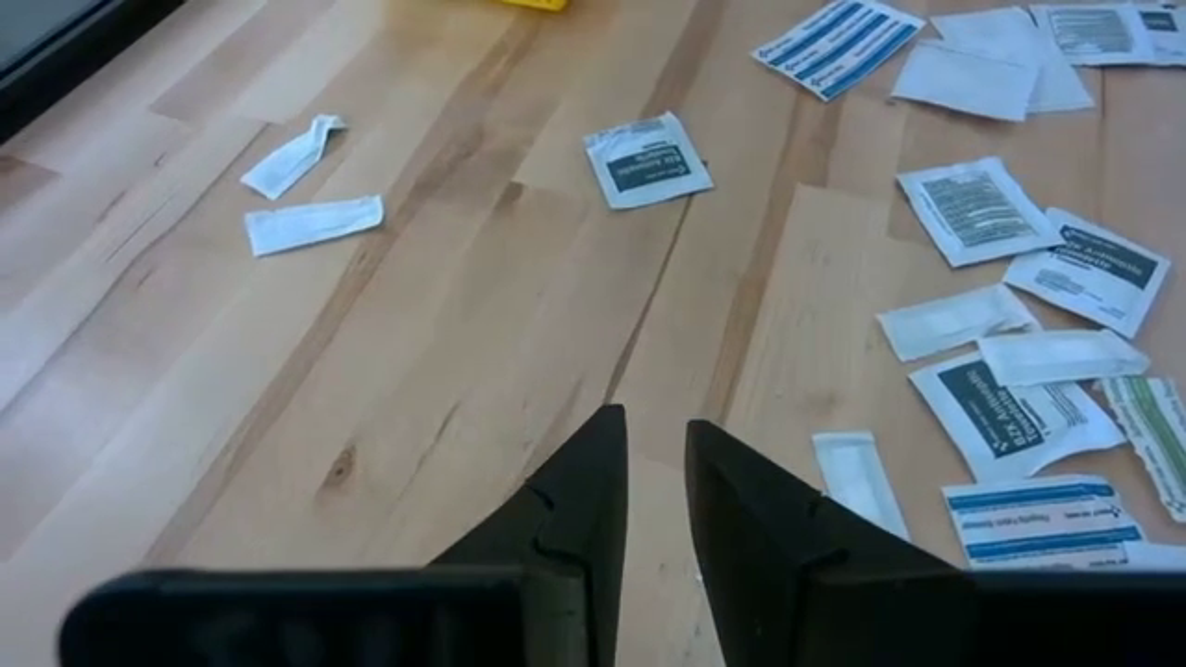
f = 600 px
Prompt: To tow the square white packet seen at <929, 327> over to the small packet seen at <649, 167>, which way should the robot drag it, right or left?
Response: left

Prompt: A sideways reach starts at the square white packet seen at <929, 327> and ends at the small packet seen at <649, 167>. Which image direction is that, left or right?
Response: left

Prompt: If the photo were read like a map with north at the top, which of the small packet seen at <649, 167> or the square white packet seen at <929, 327> would be further north?
Response: the small packet

